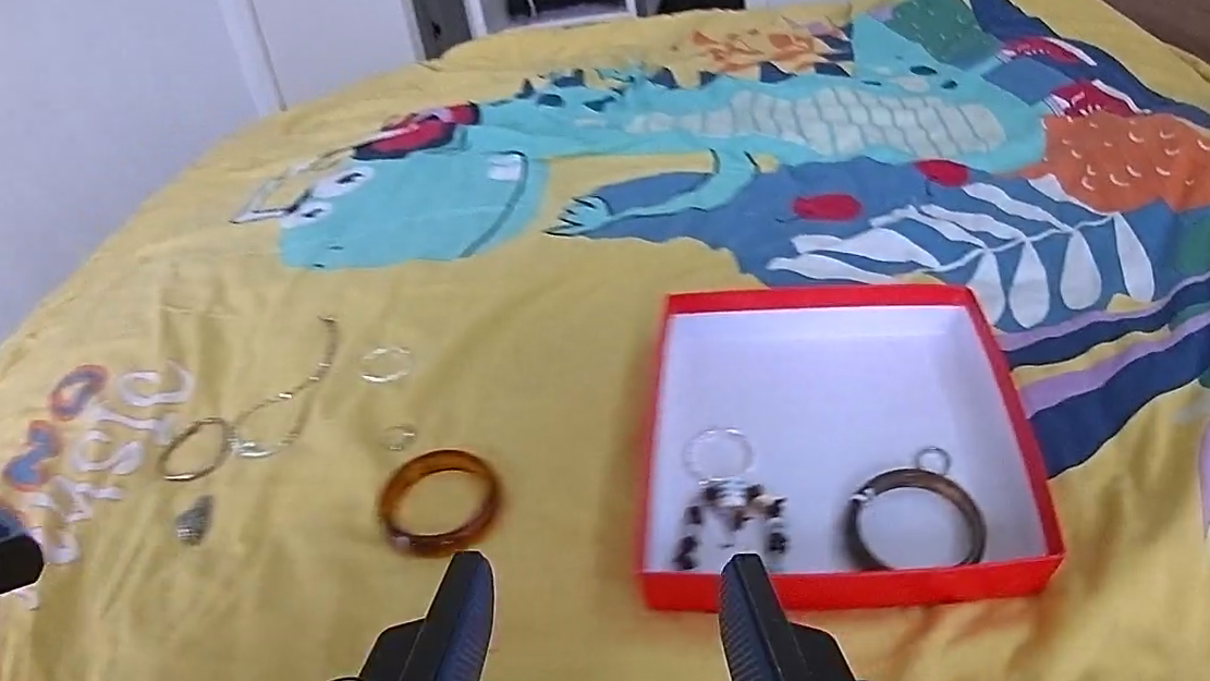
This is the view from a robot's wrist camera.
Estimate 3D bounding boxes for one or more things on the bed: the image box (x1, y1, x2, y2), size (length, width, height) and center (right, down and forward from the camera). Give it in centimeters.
- red and white box: [638, 284, 1064, 611]; [21.8, 21.6, 2.7]; [13.0, 4.7, 35.3] cm

